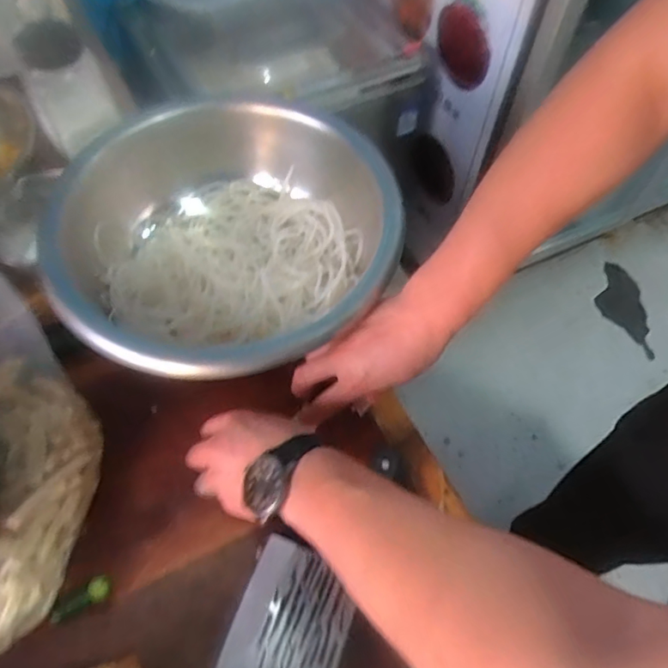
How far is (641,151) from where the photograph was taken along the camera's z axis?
1.299 feet

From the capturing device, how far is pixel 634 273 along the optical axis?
1772 millimetres

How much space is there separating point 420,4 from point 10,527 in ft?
4.560

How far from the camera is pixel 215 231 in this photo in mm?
625

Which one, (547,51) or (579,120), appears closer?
(579,120)

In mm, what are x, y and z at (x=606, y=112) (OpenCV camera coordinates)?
(191, -155, 372)

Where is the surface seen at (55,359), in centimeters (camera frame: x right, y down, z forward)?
(-26.3, 2.4, 50.3)

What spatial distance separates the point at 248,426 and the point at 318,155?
337mm

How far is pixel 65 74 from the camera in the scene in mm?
561

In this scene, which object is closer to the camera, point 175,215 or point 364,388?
point 364,388

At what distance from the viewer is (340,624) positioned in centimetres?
44.4

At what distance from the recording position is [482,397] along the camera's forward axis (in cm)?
152.3

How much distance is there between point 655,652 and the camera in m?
0.191

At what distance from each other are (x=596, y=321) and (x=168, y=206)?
1.462m

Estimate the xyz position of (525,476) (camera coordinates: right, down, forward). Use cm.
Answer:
(49.7, 36.8, 137.9)

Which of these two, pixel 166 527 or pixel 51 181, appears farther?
pixel 51 181

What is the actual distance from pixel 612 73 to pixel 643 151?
0.066m

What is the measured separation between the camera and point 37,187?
0.631 metres

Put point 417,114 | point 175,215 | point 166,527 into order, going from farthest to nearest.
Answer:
point 417,114, point 175,215, point 166,527

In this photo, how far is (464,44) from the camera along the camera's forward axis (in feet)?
3.706

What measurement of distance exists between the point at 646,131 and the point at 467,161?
92.1 centimetres

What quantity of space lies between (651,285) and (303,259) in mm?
1582

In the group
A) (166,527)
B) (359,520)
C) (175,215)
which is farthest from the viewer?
(175,215)
